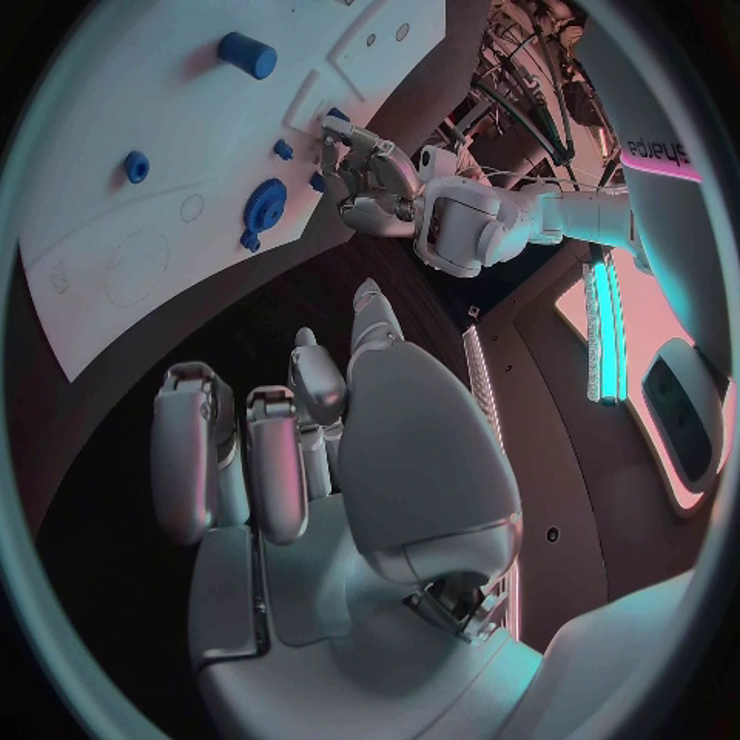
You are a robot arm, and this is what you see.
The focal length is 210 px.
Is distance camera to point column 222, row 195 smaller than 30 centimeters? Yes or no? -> yes
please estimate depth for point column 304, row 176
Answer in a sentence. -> The photo places point column 304, row 176 at a depth of 24 centimeters.
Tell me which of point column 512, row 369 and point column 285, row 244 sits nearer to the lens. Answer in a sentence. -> Of point column 285, row 244 and point column 512, row 369, the one nearer the lens is point column 285, row 244.
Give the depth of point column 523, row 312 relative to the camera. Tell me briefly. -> Point column 523, row 312 is at a depth of 200 centimeters.
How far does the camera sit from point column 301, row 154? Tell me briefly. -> The scene depth at point column 301, row 154 is 19 centimeters.
